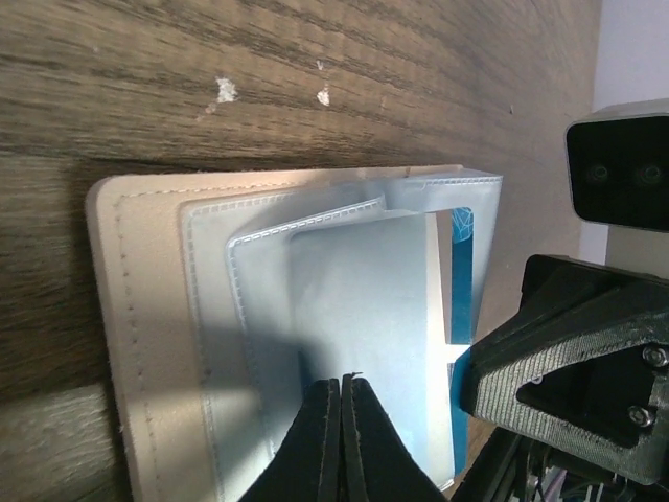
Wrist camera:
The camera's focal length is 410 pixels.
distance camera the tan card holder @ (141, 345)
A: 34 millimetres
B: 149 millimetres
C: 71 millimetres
C: 71 millimetres
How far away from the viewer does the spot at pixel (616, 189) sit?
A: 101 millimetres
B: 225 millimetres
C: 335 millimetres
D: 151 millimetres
D: 151 millimetres
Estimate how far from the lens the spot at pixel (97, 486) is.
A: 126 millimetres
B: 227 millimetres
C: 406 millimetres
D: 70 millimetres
D: 70 millimetres
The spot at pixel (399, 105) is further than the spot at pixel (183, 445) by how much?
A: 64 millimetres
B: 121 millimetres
A: 64 millimetres
